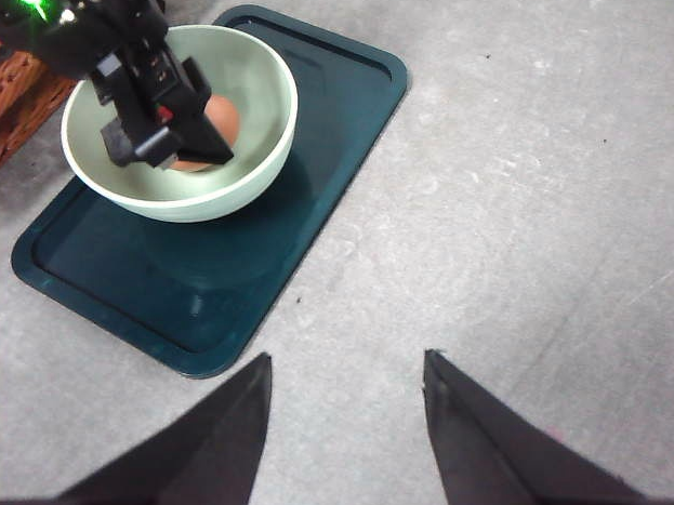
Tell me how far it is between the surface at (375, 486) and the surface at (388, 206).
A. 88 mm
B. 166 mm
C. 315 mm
B.
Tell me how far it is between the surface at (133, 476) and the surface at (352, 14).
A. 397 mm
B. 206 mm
A.
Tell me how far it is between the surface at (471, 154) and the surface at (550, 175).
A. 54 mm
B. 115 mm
A.
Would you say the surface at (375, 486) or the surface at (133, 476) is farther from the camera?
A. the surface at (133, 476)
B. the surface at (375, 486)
B.
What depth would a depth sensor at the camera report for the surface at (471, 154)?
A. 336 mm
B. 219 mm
A.
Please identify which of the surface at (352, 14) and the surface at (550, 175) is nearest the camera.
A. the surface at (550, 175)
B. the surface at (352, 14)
A.
